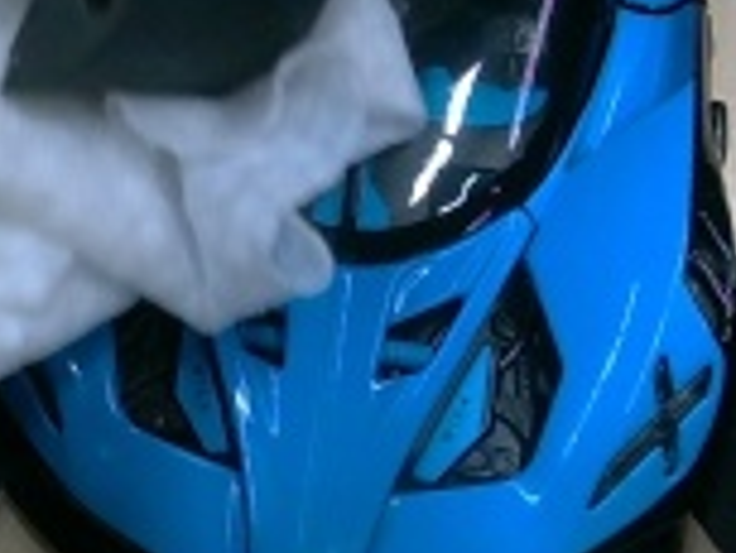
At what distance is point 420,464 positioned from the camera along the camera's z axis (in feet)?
0.272

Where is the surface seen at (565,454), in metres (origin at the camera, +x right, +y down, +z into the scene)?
(0.015, 0.014, 0.082)

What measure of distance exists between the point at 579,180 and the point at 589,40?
14 mm

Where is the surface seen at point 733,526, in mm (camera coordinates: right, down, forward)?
(29, 20, 87)

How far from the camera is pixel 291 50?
75 mm

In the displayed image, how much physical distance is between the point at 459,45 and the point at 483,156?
0.010m

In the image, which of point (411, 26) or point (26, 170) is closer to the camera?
point (26, 170)

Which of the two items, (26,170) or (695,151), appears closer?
(26,170)

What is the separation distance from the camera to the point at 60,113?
7.0 cm

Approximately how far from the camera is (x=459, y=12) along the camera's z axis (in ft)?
0.303

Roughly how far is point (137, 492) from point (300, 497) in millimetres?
13

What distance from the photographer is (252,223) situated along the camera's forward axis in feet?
0.247

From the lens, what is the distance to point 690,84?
94 millimetres

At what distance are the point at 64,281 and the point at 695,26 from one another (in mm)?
61

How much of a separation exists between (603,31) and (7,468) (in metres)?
0.065

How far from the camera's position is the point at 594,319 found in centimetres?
8.5

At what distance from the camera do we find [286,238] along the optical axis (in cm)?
7.8

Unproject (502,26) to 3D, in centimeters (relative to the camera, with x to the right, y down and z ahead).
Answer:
(1.1, -2.2, 9.3)

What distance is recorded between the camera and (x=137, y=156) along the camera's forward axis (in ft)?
0.240

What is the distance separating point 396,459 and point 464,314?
0.041 ft
